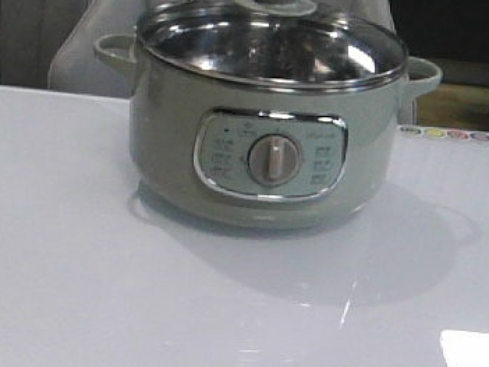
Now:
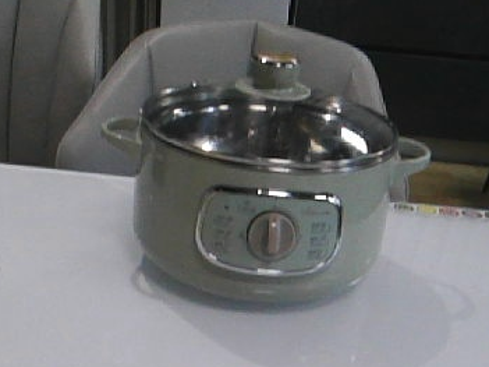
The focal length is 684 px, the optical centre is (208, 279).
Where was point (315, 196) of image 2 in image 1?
[320, 118]
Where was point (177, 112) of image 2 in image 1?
[174, 29]
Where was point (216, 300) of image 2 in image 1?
[215, 227]
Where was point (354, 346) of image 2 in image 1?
[356, 274]
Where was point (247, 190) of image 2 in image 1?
[248, 112]
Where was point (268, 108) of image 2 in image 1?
[270, 24]
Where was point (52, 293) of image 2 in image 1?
[46, 220]
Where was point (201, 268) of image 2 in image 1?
[200, 194]
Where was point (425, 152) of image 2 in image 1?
[436, 72]
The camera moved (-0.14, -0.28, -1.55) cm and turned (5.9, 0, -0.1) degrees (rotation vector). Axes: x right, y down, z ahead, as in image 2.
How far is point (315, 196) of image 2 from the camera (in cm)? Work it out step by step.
In image 1: (320, 118)
Lens distortion: small
With the camera's turn undone = (320, 118) rotated by (-5.9, 0, 0.1) degrees = (318, 191)
Disparity in y = 191 − 196 = -5 px, too small to triangulate
Depth ≈ 55.1 cm
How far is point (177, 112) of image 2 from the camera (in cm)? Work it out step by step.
In image 1: (174, 29)
Lens distortion: small
With the camera's turn undone = (174, 29) rotated by (-5.9, 0, 0.1) degrees = (175, 106)
Disparity in y = 106 − 112 = -6 px, too small to triangulate
Depth ≈ 64.0 cm
